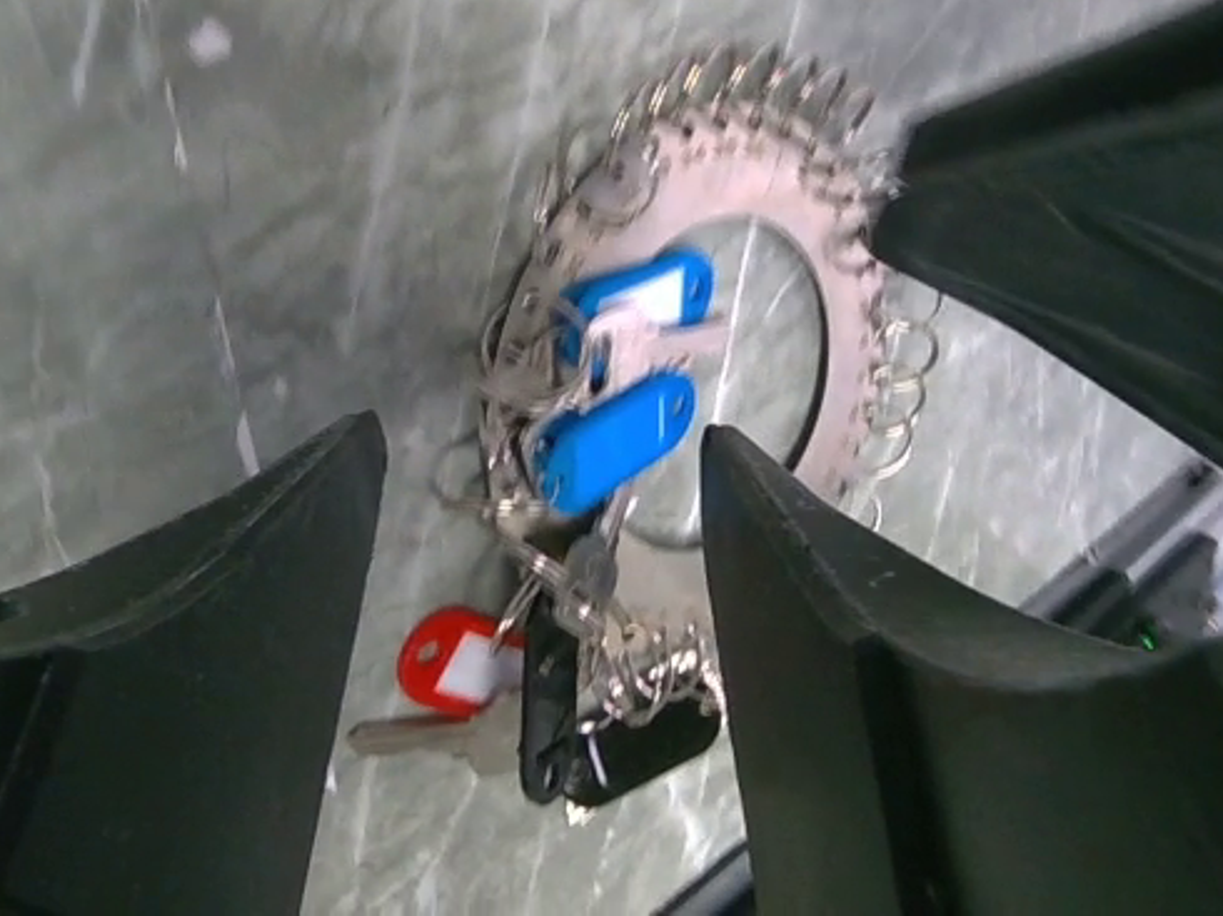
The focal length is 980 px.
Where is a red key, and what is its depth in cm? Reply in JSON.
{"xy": [448, 667], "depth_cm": 21.5}
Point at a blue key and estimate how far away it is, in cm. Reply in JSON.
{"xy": [592, 453], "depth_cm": 21.4}
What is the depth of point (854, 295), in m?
0.281
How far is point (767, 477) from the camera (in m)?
0.116
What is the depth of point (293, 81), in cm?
16.9
